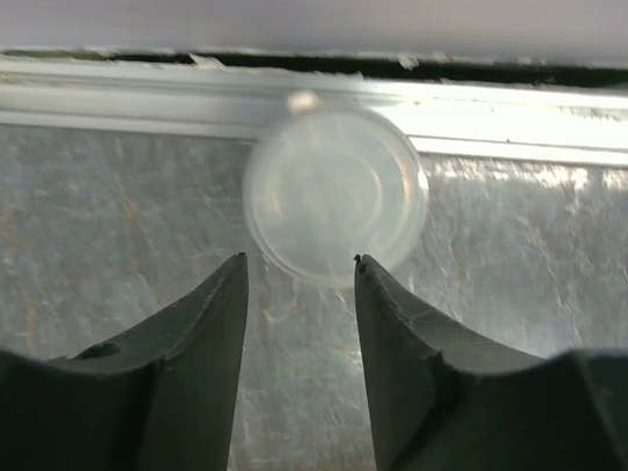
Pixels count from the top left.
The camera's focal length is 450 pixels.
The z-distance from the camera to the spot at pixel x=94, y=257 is 320 mm.
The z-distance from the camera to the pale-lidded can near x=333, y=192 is 160 mm.
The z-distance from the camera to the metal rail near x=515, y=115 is 332 mm.
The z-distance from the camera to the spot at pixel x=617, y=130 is 328 mm.
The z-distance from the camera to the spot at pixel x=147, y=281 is 322 mm.
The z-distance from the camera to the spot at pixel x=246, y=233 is 311 mm.
